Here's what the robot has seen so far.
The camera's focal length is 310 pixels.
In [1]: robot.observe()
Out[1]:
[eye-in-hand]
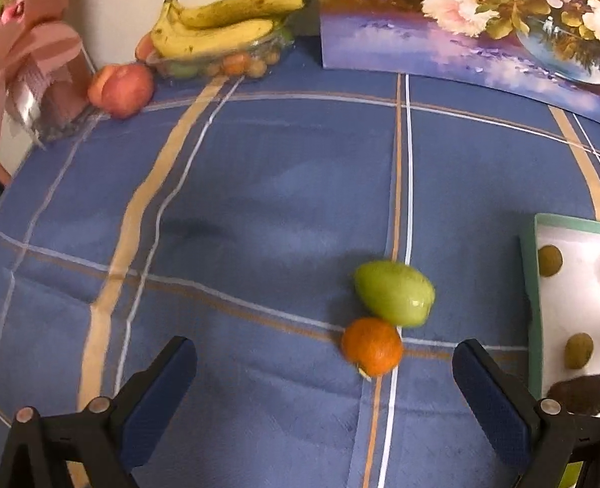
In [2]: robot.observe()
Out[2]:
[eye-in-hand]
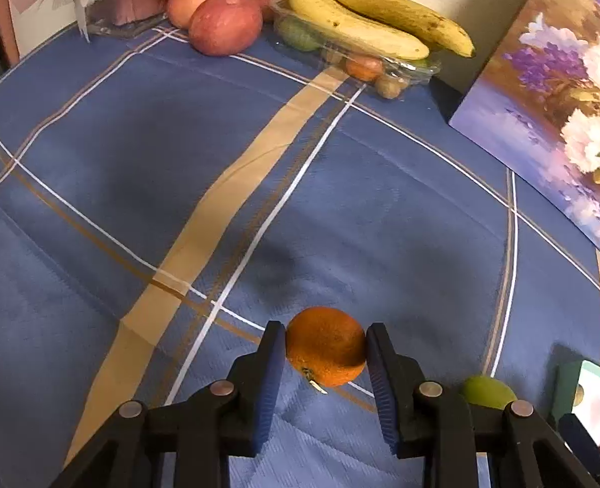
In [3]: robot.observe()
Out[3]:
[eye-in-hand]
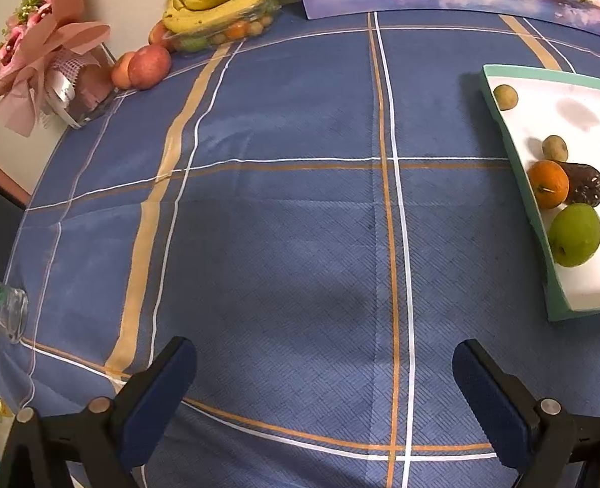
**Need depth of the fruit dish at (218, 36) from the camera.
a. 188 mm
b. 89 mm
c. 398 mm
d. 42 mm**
c. 398 mm

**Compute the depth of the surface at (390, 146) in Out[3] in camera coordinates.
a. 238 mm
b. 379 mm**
a. 238 mm

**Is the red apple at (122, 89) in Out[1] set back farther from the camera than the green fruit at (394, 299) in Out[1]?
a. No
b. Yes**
b. Yes

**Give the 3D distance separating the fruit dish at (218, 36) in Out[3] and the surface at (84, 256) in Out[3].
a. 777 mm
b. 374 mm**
b. 374 mm

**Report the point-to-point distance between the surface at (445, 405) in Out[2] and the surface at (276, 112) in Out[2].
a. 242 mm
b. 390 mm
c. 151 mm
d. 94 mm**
a. 242 mm

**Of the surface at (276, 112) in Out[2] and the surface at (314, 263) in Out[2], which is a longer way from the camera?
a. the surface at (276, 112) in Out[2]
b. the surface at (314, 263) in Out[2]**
a. the surface at (276, 112) in Out[2]

